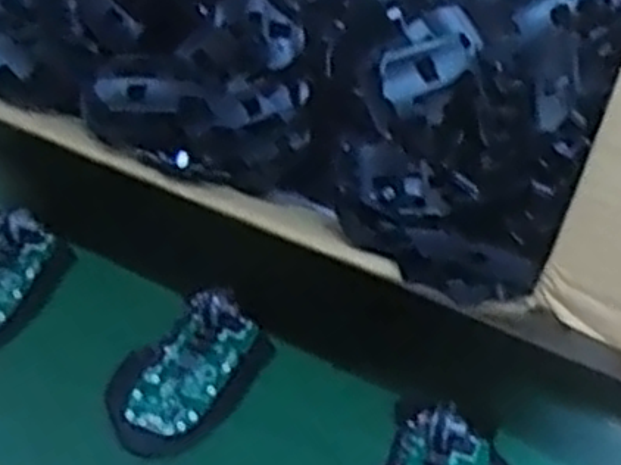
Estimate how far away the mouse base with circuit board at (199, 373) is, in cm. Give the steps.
Endpoints: (120, 444), (254, 321)
Actual size ≈ 10.6 cm
Apparent size = √((254 − 120)² + (444 − 321)²) = 182 px
Focal length ≈ 960 px
Depth = focal length × actual size ÷ apparent size = 960 × 10.6 ÷ 182 = 55.9 cm
